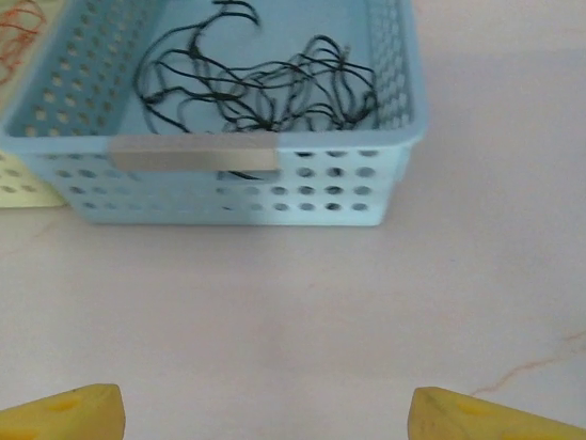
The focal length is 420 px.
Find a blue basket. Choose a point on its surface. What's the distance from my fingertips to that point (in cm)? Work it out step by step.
Where the fingertips would meet: at (266, 406), depth ≈ 9.4 cm
Blue basket: at (241, 199), depth ≈ 23.0 cm
Ahead = object depth - fingertip depth = 23.0 - 9.4 = 13.6 cm
Right of the fingertips ≈ -1.2 cm
Down from the fingertips ≈ -6.5 cm
Straight-line distance = sqrt(ahead^2 + right^2 + down^2) = sqrt(13.6^2 + (-1.2)^2 + (-6.5)^2) = 15.1 cm
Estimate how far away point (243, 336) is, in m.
0.23
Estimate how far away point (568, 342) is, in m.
0.20
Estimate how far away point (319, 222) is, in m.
0.25
